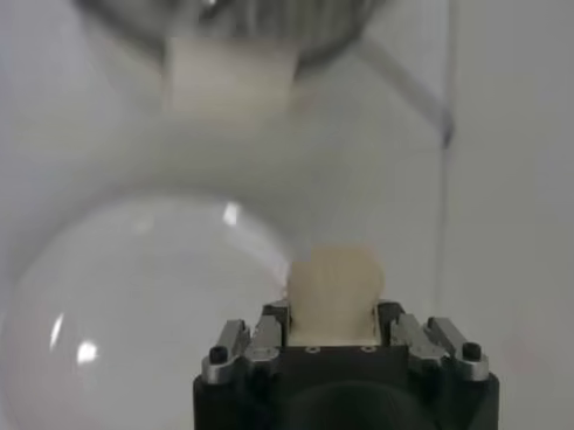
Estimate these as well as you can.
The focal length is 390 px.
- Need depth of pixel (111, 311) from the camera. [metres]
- Close to 0.409 metres.
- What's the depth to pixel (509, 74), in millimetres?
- It's roughly 561 millimetres from the lens.
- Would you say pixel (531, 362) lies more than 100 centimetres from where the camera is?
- no
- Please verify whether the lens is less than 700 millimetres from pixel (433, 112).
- yes
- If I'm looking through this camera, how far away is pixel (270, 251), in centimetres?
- About 45.2 centimetres from the camera.
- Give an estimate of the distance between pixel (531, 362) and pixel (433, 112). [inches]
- That's roughly 16.4 inches.
